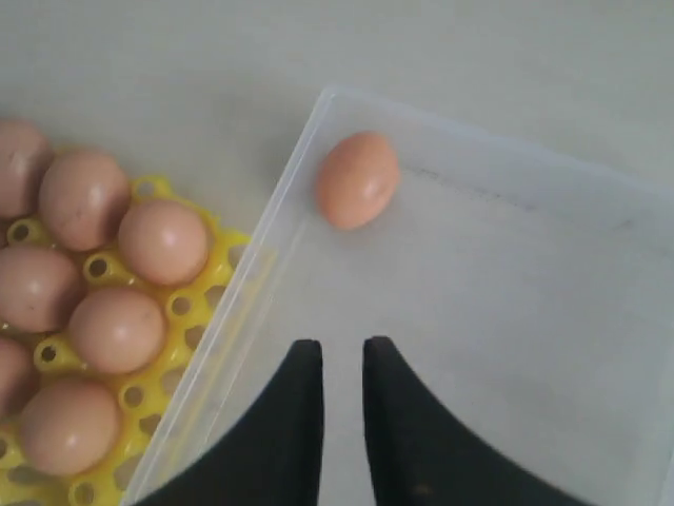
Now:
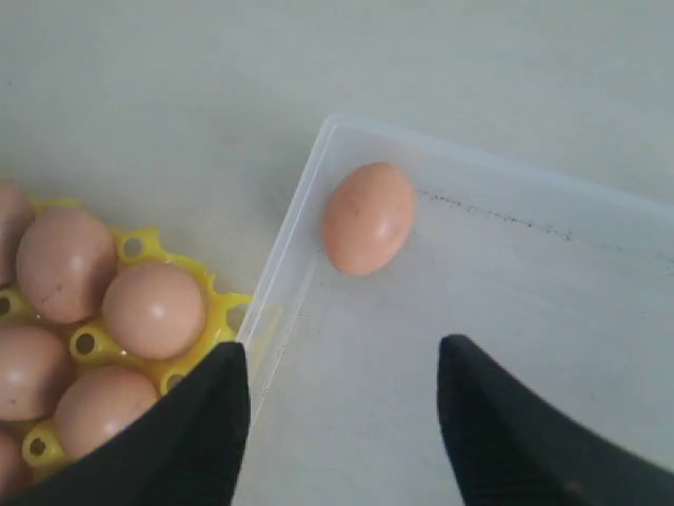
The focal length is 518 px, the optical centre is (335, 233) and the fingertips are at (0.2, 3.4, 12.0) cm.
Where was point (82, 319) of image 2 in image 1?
[96, 248]
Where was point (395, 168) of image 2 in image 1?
[382, 137]
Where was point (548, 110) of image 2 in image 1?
[516, 101]
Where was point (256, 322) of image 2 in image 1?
[249, 266]
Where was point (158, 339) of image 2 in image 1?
[166, 266]
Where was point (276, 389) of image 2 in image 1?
[266, 327]
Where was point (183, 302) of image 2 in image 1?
[191, 236]
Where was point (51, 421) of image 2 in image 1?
[62, 333]
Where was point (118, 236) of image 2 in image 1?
[132, 179]
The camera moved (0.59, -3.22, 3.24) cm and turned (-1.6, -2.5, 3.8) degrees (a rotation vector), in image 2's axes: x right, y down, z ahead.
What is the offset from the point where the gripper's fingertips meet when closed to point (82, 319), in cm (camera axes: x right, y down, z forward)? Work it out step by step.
Match in image 1: (96, 248)
Lens distortion: small
Corrected for the turn = (96, 248) rotated by (1.6, 2.5, -3.8) degrees = (124, 248)
Disparity in y = 248 - 319 = -71 px
Pixels from centre = 248 - 233 = 15 px
Depth = (focal length × move down - pixels from centre × move ahead) / disparity = (518 × (-3.22) - 15 × 3.24) / (-71) = (-1667.96 - 48.6) / (-71) = -1716.56 / (-71) = 24.2 cm
Right of the camera = (x - centre x) × depth / focal length = (82 - 335) × 24.2 / 518 = -11.8 cm
Down from the camera = (y - centre y) × depth / focal length = (319 - 233) × 24.2 / 518 = 4.0 cm
From the fingertips = (right, down, depth) - fingertips = (-11.8, 4.0, 24.2) - (0.2, 3.4, 12.0) = (-12.0, 0.6, 12.2) cm
Between the fingers? no
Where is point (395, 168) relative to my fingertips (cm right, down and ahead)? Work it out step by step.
Match in image 1: (382, 137)
Lens distortion: small
Corrected for the turn = (382, 137) rotated by (1.6, 2.5, -3.8) degrees = (398, 118)
Disparity in y = 118 - 168 = -50 px
Pixels from centre = 118 - 233 = -115 px
Depth = (focal length × move down - pixels from centre × move ahead) / disparity = (518 × (-3.22) - (-115) × 3.24) / (-50) = (-1667.96 - (-372.6)) / (-50) = -1295.36 / (-50) = 25.9 cm
Right of the camera = (x - centre x) × depth / focal length = (395 - 335) × 25.9 / 518 = 3.0 cm
Down from the camera = (y - centre y) × depth / focal length = (168 - 233) × 25.9 / 518 = -3.2 cm
From the fingertips = (right, down, depth) - fingertips = (3.0, -3.2, 25.9) - (0.2, 3.4, 12.0) = (2.8, -6.6, 13.9) cm
Between the fingers? no
